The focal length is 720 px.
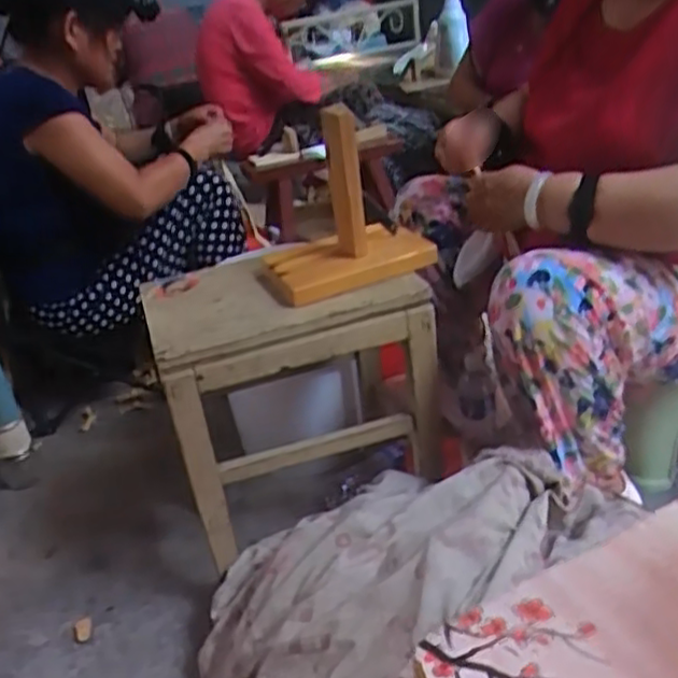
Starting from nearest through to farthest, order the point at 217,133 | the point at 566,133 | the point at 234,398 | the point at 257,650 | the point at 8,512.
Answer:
1. the point at 257,650
2. the point at 566,133
3. the point at 234,398
4. the point at 8,512
5. the point at 217,133

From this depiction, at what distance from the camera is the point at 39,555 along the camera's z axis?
129.2 cm

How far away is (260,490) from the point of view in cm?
135.8

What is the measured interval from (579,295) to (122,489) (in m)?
0.995

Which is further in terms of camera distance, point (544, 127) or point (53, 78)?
point (53, 78)

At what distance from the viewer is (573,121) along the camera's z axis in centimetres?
101.5

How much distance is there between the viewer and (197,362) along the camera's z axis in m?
0.897

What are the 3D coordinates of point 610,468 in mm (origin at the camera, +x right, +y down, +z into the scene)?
(392, 187, 1041)

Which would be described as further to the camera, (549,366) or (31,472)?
(31,472)

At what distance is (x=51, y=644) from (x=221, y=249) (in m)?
0.854

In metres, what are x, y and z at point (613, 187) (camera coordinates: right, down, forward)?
(0.337, -0.185, 0.882)

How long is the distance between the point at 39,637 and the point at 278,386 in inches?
21.63

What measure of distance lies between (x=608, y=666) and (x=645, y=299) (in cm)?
62.3

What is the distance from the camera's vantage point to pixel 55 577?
48.84 inches

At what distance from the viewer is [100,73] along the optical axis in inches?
58.08

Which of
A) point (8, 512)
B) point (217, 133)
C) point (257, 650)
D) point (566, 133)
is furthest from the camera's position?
point (217, 133)

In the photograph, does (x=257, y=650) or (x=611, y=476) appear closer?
(x=257, y=650)

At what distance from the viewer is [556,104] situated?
106.4 centimetres

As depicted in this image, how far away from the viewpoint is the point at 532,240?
0.979 metres

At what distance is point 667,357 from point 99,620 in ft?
3.041

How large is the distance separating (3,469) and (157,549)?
406 millimetres

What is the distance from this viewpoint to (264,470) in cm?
99.8

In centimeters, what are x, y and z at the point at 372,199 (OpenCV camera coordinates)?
(9.7, -39.7, 205.6)
